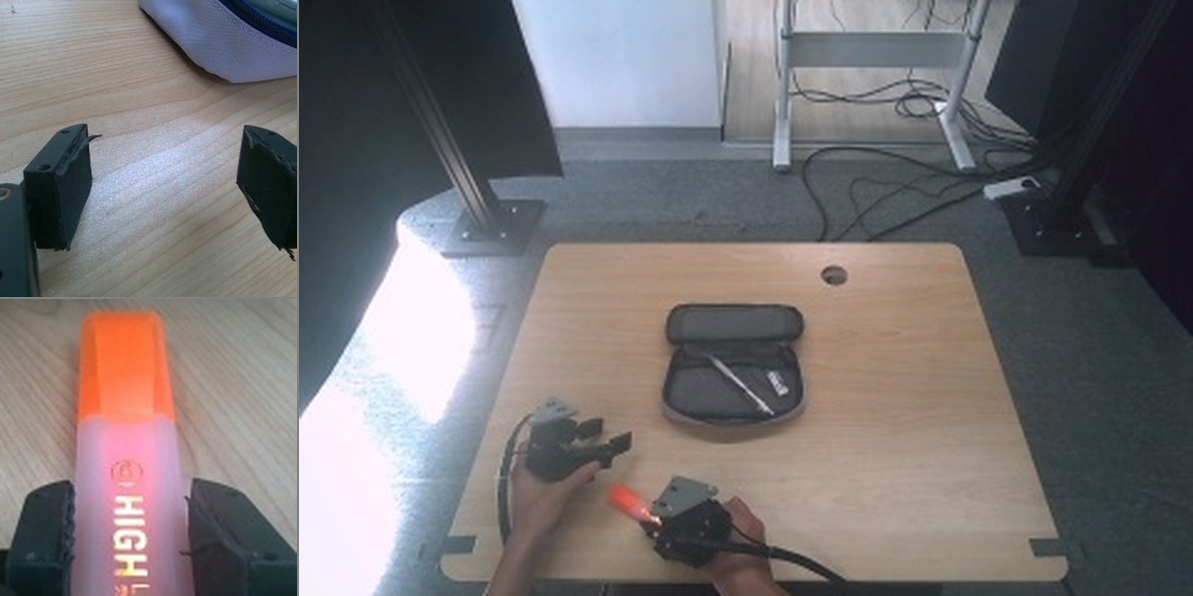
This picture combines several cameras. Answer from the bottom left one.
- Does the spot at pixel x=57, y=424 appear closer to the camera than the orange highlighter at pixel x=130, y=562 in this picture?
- No
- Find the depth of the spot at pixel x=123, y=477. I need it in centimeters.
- About 9.5 cm
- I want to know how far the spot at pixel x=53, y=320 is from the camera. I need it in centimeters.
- About 16.0 cm
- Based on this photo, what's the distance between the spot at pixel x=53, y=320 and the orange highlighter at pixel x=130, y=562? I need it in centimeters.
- About 10.1 cm
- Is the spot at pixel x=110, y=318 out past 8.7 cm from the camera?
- Yes
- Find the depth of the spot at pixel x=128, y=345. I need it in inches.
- About 4.9 in
